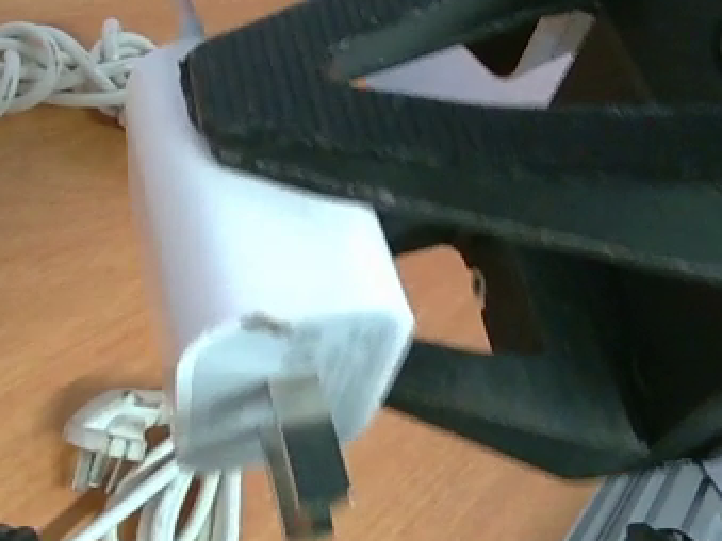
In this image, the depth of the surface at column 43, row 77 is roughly 40.5 cm.
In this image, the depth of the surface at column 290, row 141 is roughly 9.1 cm.
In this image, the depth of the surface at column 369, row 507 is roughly 44.0 cm.
